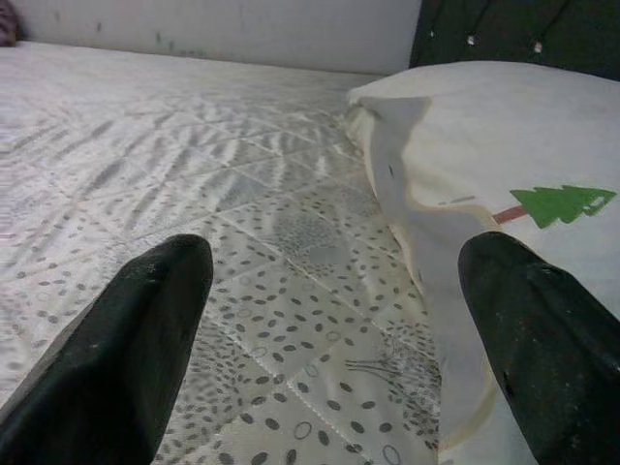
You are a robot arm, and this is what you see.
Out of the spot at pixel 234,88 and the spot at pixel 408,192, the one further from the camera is the spot at pixel 234,88.
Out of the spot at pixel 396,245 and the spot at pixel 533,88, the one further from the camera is the spot at pixel 396,245.
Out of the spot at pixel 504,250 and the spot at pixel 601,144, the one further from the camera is the spot at pixel 601,144.
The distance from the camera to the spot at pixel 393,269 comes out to 365 millimeters.
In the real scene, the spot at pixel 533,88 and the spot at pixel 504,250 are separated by 307 millimeters, point to point.
